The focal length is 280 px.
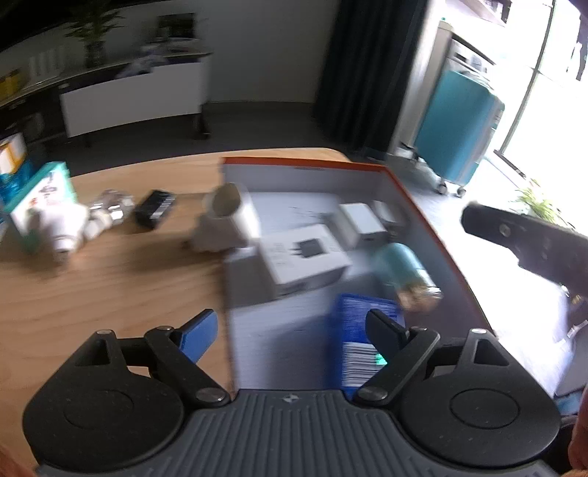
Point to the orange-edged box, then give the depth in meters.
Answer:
[404, 229], 0.318 meters

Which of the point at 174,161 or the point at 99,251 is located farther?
the point at 174,161

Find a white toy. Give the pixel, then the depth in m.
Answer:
[62, 235], 0.208 m

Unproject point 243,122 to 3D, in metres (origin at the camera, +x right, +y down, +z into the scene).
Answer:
(-0.272, -0.713, 1.373)

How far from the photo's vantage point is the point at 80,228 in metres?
0.232

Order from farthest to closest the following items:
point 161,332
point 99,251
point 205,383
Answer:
point 99,251 > point 161,332 > point 205,383

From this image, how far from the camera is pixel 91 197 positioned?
299 millimetres

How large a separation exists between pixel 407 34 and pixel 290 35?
0.698 m

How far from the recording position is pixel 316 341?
8.84 inches

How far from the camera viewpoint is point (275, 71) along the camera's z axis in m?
1.350

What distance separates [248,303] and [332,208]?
0.173 meters

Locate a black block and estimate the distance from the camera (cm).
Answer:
(154,207), 27.6 cm

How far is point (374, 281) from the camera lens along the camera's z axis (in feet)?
0.914

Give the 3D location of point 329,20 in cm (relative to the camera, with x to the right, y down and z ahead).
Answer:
(20.3, -130.9, 112.9)

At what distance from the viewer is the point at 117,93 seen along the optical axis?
0.765 meters

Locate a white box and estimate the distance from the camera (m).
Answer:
[305, 253], 0.254 m

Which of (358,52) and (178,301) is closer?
(178,301)

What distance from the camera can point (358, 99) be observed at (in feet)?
3.794

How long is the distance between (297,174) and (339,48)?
1298 millimetres

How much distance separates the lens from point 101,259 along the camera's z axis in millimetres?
241

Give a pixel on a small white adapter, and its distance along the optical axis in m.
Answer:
[362, 220], 0.301 m

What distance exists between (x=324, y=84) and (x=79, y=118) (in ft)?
4.141

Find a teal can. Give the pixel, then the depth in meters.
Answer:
(404, 268), 0.244 meters
